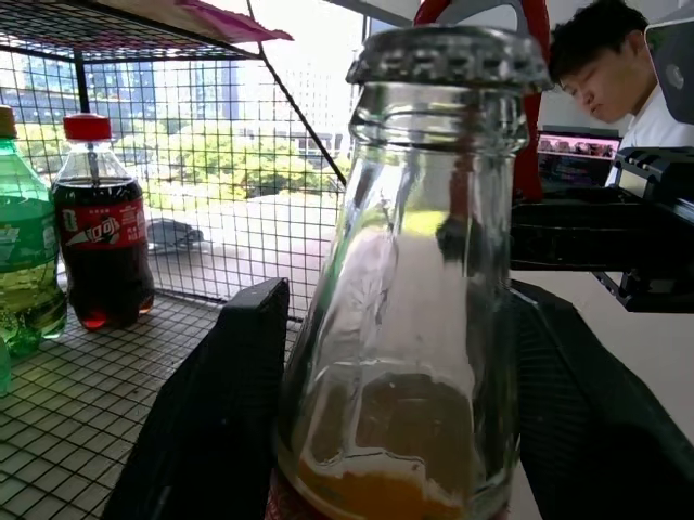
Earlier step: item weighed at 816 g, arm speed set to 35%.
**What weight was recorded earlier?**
816 g

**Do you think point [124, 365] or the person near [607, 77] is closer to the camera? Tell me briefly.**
Going with point [124, 365].

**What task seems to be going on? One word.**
Grasping

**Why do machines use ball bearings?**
They reduce friction between moving parts so that shafts and wheels turn smoothly.

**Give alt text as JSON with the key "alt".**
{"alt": "A capped glass bottle between black gripper jaws, with soda bottles on a wire rack and a person looking down in the background"}

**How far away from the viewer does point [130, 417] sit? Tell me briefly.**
That's 23.8cm.

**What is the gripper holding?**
a clear glass bottle

